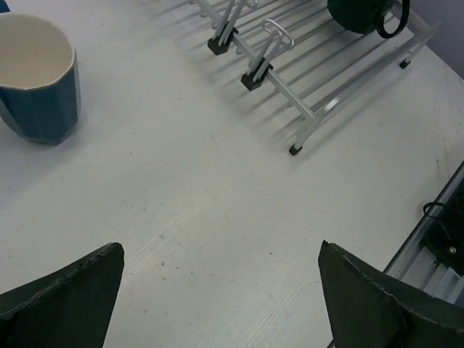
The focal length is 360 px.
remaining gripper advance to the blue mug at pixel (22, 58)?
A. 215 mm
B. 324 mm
A
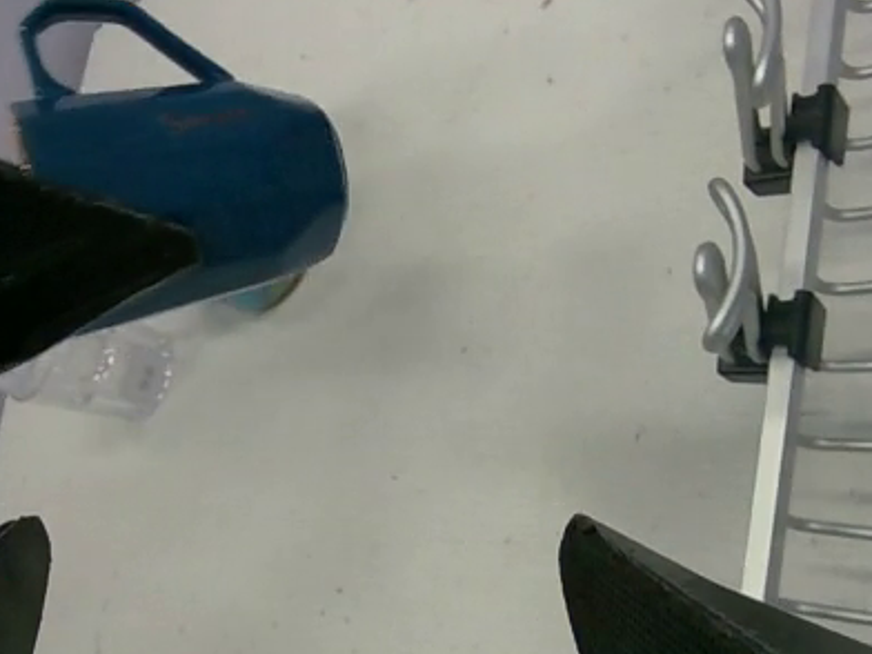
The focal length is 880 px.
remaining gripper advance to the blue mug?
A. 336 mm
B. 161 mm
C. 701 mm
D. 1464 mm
B
